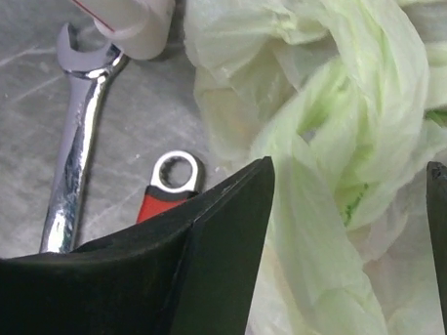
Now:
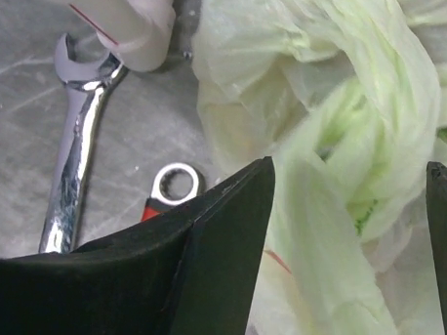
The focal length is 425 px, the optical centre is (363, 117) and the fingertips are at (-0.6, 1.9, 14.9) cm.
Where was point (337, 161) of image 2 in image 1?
[321, 144]
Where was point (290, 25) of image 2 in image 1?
[279, 7]
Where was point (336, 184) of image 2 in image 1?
[319, 167]
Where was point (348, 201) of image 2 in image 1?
[336, 186]
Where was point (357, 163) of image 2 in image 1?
[341, 145]
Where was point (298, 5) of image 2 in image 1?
out of view
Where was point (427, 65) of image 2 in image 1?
[415, 41]
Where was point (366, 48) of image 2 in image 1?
[349, 24]
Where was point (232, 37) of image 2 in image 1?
[218, 19]
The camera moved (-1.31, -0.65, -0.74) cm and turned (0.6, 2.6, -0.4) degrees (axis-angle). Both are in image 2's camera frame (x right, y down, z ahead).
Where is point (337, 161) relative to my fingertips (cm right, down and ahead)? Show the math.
Same point in image 1: (321, 144)
Lens distortion: small
With the camera's turn undone = (321, 144) rotated by (-0.6, -2.6, 0.4) degrees = (301, 148)
Shift in x = 301 − 337 = -36 px
Pixels from centre = 301 − 363 = -62 px
Depth = (focal length × move right − pixels from centre × move ahead) ÷ shift = (425 × (-1.31) − (-62) × (-0.74)) ÷ (-36) = (-556.75 − 45.88) ÷ (-36) = -602.63 ÷ (-36) = 16.7 cm
Right of the camera = (x − centre x) × depth ÷ focal length = (337 − 363) × 16.7 ÷ 425 = -1.0 cm
Down from the camera = (y − centre y) × depth ÷ focal length = (161 − 117) × 16.7 ÷ 425 = 1.7 cm
From the fingertips = (right, down, depth) − fingertips = (-1.0, 1.7, 16.7) − (-0.6, 1.9, 14.9) = (-0.4, -0.2, 1.8) cm
Would the fingertips close on that exact spot? maybe
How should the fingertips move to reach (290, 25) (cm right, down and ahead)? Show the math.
Same point in image 1: (279, 7)
Lens distortion: small
With the camera's turn undone = (279, 7) rotated by (-0.6, -2.6, 0.4) degrees = (260, 10)
Shift in x = 260 − 290 = -30 px
Pixels from centre = 260 − 363 = -103 px
Depth = (focal length × move right − pixels from centre × move ahead) ÷ shift = (425 × (-1.31) − (-103) × (-0.74)) ÷ (-30) = (-556.75 − 76.22) ÷ (-30) = -632.97 ÷ (-30) = 21.1 cm
Right of the camera = (x − centre x) × depth ÷ focal length = (290 − 363) × 21.1 ÷ 425 = -3.6 cm
Down from the camera = (y − centre y) × depth ÷ focal length = (25 − 117) × 21.1 ÷ 425 = -4.6 cm
From the fingertips = (right, down, depth) − fingertips = (-3.6, -4.6, 21.1) − (-0.6, 1.9, 14.9) = (-3.0, -6.5, 6.2) cm
Would the fingertips close on that exact spot? no
